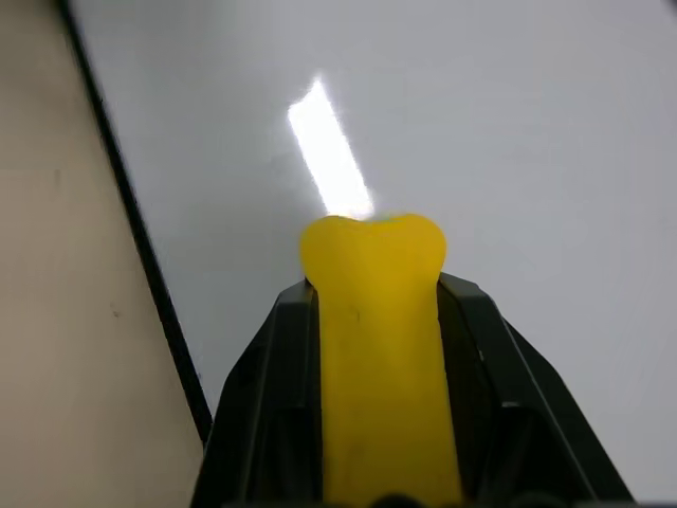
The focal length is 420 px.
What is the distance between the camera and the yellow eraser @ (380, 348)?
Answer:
8.1 centimetres
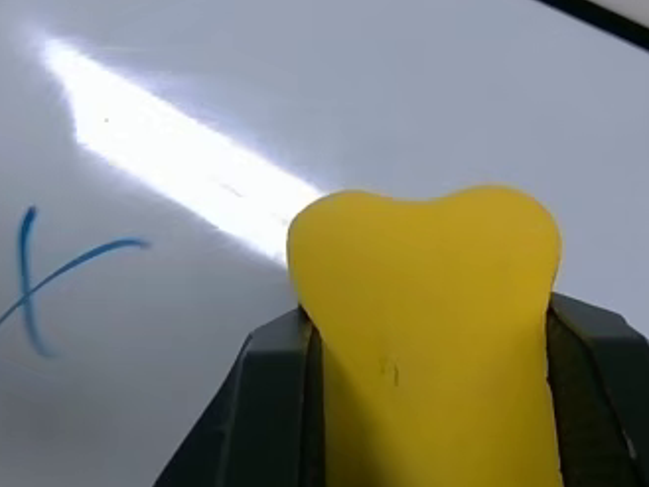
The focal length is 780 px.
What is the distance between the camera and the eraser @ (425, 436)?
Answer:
8.7 centimetres
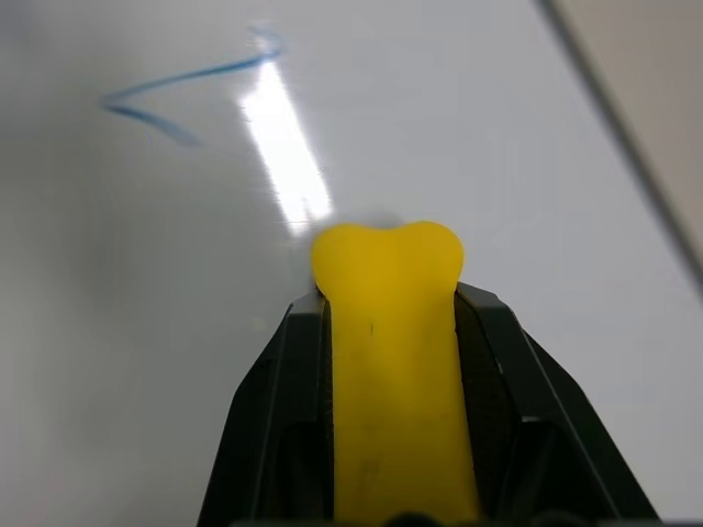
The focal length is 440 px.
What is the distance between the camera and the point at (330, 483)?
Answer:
6.5 centimetres
